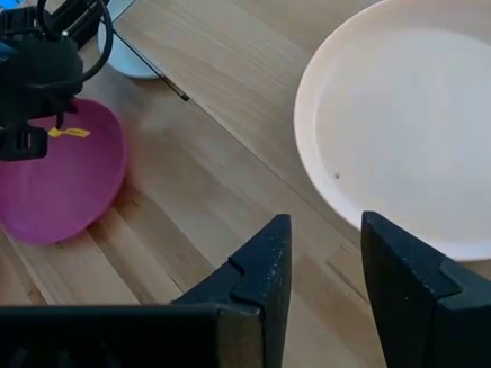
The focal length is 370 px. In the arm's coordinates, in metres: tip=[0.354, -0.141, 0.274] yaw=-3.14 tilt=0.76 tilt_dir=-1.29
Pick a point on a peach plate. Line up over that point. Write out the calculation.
Peach plate: pixel (460, 115)
Spot straight below the gripper: (361, 269)
Error right in the image ≈ 0.072 m
Error up in the image ≈ 0.100 m
Image right, in the arm's axes = (cos(yaw), sin(yaw)) = (cos(-3.14), sin(-3.14)) = (-1.000, -0.002)
Image up, in the arm's axes = (-sin(yaw), cos(yaw)) = (0.002, -1.000)
Move = error right · image right + error up · image up = 0.072 · (-1.000, -0.002) + 0.100 · (0.002, -1.000) = (-0.072, -0.100) m
Target = tip + move = (0.354, -0.141) + (-0.072, -0.100) = (0.282, -0.241) m
Distance to move = √((-0.072)² + (-0.100)²) = 0.123 m
Lined up before the move (within 0.02 m)? 0.123 ≥ 0.02, so no
